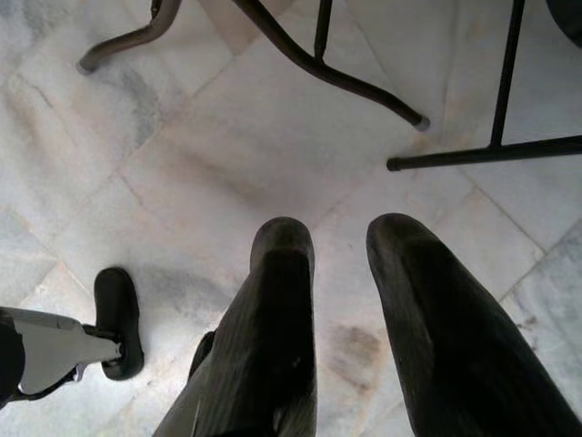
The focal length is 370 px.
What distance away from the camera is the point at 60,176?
2.210 ft

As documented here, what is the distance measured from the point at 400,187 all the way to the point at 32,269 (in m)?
0.684

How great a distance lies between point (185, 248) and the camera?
2.155 ft

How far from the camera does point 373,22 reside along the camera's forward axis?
666mm

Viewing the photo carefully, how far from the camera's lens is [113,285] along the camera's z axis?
63.1 cm

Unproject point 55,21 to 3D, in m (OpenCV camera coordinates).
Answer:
(-0.442, -0.364, 0.688)

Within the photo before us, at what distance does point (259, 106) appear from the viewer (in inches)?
26.14

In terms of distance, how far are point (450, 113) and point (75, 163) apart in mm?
689

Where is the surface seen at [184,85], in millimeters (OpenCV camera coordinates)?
(-194, -238, 672)

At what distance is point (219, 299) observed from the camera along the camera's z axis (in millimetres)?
650

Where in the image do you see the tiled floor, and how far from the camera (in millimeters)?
(208, 155), 664 millimeters

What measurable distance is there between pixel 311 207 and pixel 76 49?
1.735ft

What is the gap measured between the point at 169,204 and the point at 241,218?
133mm

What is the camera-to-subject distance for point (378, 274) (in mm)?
95

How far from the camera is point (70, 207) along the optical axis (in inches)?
26.36
